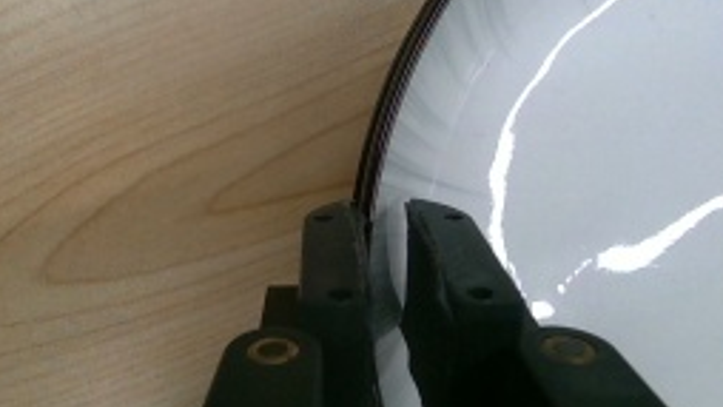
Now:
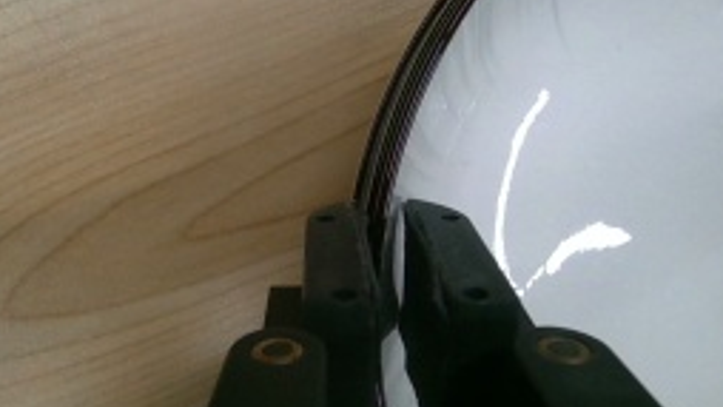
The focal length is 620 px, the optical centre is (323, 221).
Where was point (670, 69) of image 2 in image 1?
[714, 39]
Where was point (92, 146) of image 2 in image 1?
[124, 123]
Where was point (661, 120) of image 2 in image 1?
[705, 94]
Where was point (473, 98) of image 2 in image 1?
[493, 70]
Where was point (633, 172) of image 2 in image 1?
[672, 148]
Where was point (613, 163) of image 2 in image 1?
[649, 139]
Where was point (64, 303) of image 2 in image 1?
[96, 269]
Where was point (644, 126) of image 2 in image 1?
[685, 100]
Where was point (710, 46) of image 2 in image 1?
out of view
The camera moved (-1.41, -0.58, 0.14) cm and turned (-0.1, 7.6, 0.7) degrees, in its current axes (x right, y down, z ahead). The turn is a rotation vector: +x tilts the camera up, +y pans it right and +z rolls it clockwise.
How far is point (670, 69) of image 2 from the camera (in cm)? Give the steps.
In image 1: (714, 39)
Lens distortion: small
With the camera's turn undone = (714, 39) rotated by (0.1, -7.6, -0.7) degrees = (605, 47)
Disparity in x = 605 - 670 = -65 px
Pixels from centre = 605 - 323 = 282 px
Depth = (focal length × move right - pixels from centre × move ahead) / disparity = (620 × (-1.41) - 282 × 0.14) / (-65) = (-874.2 - 39.48) / (-65) = -913.68 / (-65) = 14.1 cm
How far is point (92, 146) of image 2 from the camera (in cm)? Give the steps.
In image 1: (124, 123)
Lens distortion: small
With the camera's turn undone = (124, 123) rotated by (0.1, -7.6, -0.7) degrees = (27, 120)
Disparity in x = 27 - 92 = -65 px
Pixels from centre = 27 - 323 = -296 px
Depth = (focal length × move right - pixels from centre × move ahead) / disparity = (620 × (-1.41) - (-296) × 0.14) / (-65) = (-874.2 - (-41.44)) / (-65) = -832.76 / (-65) = 12.8 cm
